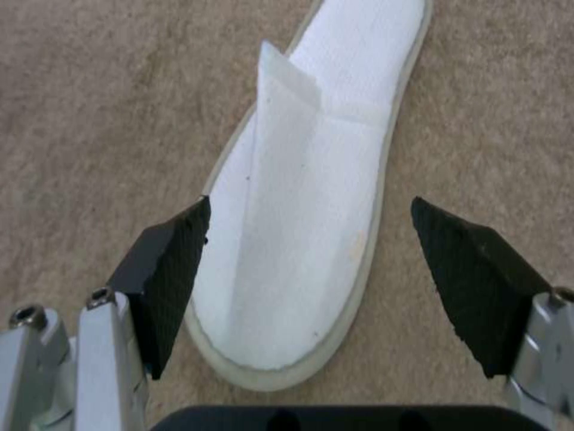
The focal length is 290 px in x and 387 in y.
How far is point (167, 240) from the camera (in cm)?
9.4
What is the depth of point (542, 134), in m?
0.220
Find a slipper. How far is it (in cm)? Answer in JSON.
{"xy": [296, 184], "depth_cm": 17.8}
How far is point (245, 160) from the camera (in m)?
0.198
